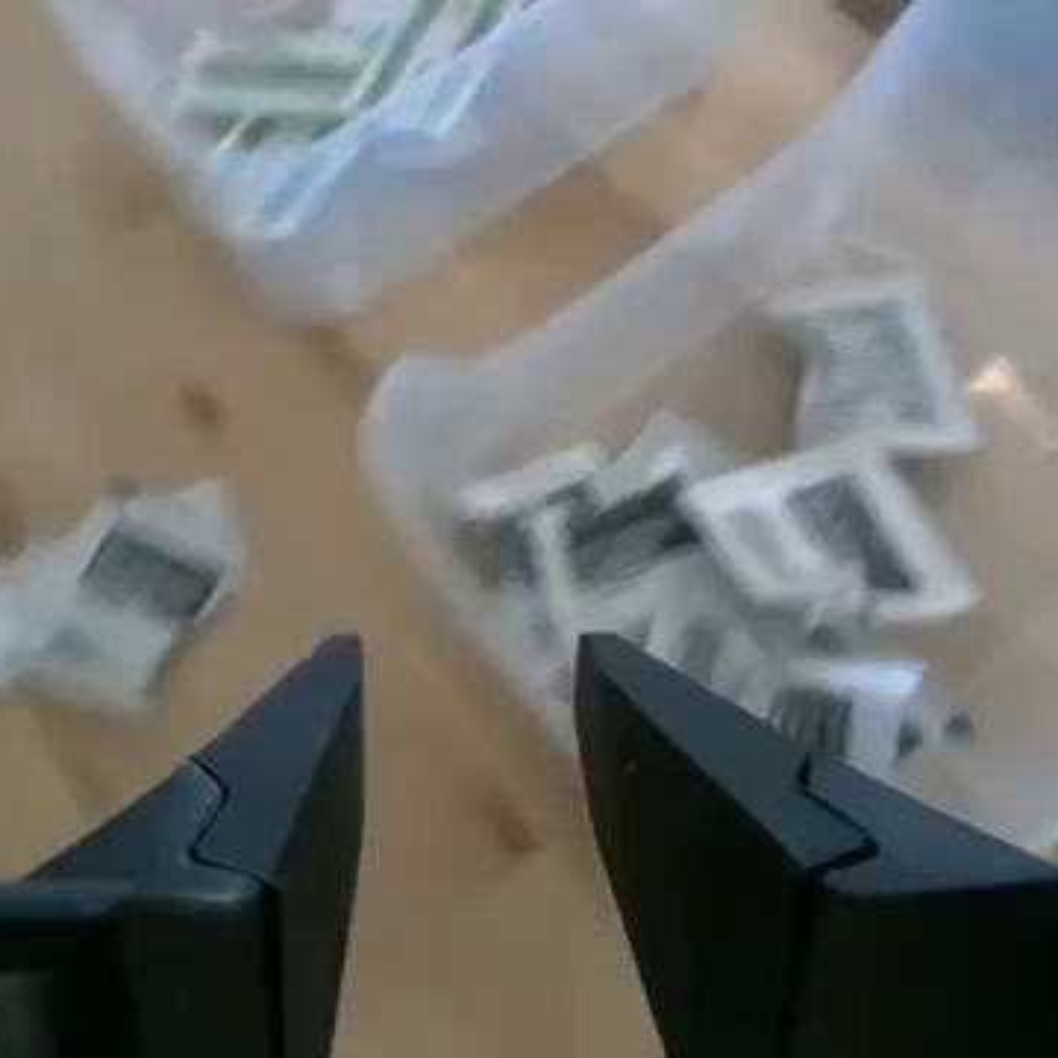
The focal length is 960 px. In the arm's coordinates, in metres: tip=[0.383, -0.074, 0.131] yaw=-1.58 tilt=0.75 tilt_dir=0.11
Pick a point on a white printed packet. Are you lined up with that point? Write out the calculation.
White printed packet: at (880, 392)
Going straight down, the gripper lands at: (502, 809)
Gap right in the image ≈ 0.107 m
Gap up in the image ≈ 0.108 m
Image right, in the arm's axes = (cos(yaw), sin(yaw)) = (cos(-1.58), sin(-1.58)) = (-0.009, -1.000)
Image up, in the arm's axes = (-sin(yaw), cos(yaw)) = (1.000, -0.009)
Move = gap right × image right + gap up × image up = 0.107 × (-0.009, -1.000) + 0.108 × (1.000, -0.009) = (0.107, -0.108) m
Target = tip + move = (0.383, -0.074) + (0.107, -0.108) = (0.490, -0.182) m
Length of the move = √(0.107² + (-0.108)²) = 0.152 m
Lined up (within 0.02 m)? 0.152 ≥ 0.02, so no
